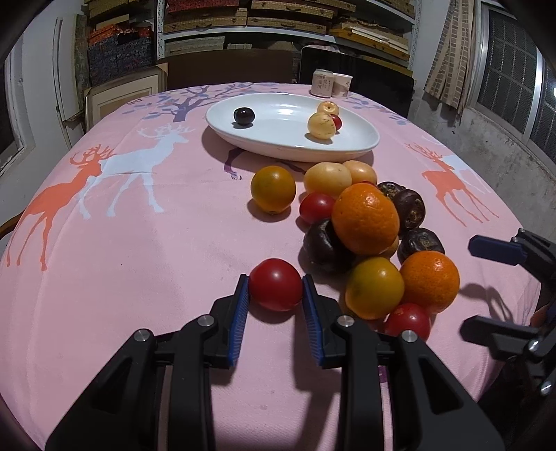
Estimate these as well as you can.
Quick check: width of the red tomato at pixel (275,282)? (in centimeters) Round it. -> 3 cm.
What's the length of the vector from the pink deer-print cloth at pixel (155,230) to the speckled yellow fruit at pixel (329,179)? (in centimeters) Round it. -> 15 cm.
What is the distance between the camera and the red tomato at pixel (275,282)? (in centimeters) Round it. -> 11 cm.
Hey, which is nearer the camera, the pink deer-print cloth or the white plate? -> The pink deer-print cloth.
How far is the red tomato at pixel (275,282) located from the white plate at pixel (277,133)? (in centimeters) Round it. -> 24 cm.
